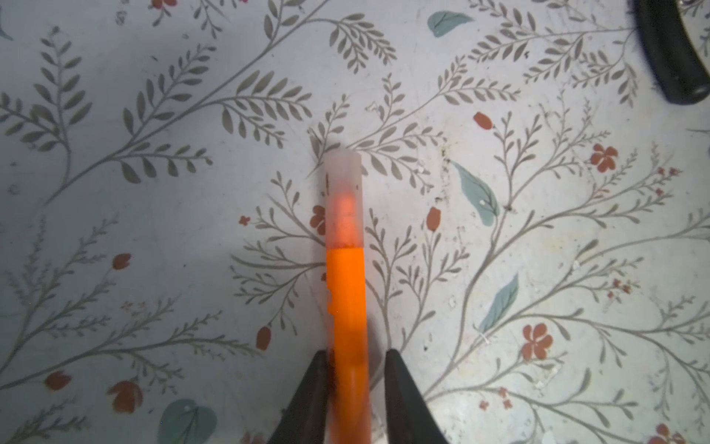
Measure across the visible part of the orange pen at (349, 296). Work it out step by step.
Actual size ~ 1.3 cm
Opposite edges: (330, 297), (365, 296)
Size in pixels = sqrt((365 - 330)**2 + (297 - 296)**2) = 35 px
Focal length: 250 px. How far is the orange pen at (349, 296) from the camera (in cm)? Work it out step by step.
Depth = focal length * actual size / size in pixels = 250 * 1.3 / 35 = 9.3 cm
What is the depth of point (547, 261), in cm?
11.4
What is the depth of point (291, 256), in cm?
10.3
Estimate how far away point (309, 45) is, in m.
0.111
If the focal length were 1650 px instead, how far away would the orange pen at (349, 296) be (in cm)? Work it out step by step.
Depth = focal length * actual size / size in pixels = 1650 * 1.3 / 35 = 61.3 cm
